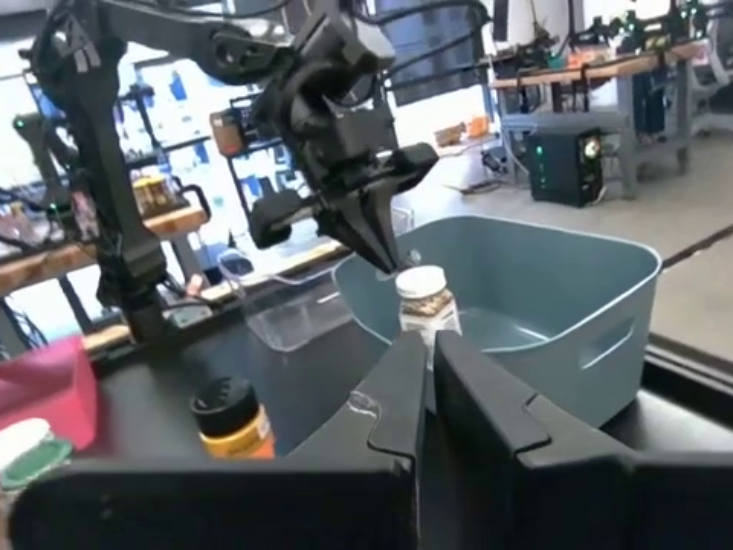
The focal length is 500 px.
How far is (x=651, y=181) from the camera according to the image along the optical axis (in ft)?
11.466

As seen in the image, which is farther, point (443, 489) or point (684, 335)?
point (684, 335)

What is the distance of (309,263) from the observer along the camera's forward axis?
87.9 cm

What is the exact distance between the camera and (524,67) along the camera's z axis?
389.0cm

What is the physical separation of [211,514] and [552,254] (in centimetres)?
47.7

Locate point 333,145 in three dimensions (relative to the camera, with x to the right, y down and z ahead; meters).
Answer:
(-0.027, -0.107, 0.412)

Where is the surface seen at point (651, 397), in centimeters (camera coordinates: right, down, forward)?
(23.7, 10.2, 40.0)

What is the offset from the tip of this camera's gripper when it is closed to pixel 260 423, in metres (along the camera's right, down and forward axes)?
(-0.092, 0.090, 0.253)

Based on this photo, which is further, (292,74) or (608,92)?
(608,92)

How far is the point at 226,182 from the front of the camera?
4217mm

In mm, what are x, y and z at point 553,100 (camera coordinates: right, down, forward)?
(1489, -1388, 3849)

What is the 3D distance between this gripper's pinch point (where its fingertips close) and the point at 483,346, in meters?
0.436

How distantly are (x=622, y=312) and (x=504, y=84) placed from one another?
3892 mm

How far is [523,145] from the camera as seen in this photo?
3.659 meters

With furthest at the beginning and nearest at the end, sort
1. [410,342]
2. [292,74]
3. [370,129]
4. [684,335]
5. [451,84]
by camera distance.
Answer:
[451,84], [684,335], [292,74], [370,129], [410,342]

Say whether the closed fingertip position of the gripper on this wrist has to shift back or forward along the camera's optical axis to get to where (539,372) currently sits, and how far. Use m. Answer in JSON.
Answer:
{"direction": "forward", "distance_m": 0.204}

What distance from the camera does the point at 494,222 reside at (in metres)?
0.528

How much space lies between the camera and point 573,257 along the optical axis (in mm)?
447

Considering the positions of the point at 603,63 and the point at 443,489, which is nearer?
the point at 443,489

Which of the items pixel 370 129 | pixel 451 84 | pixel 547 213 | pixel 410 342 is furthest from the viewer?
pixel 451 84

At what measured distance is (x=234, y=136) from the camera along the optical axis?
4.036m

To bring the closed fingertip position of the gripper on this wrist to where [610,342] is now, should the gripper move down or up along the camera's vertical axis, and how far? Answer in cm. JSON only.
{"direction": "down", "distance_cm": 3.4}

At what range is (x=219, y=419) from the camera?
34.2 cm

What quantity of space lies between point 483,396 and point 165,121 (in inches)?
172.25

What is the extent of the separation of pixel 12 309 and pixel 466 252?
175.4 centimetres

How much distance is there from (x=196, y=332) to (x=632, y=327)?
1.945 feet

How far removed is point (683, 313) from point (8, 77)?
4404 millimetres
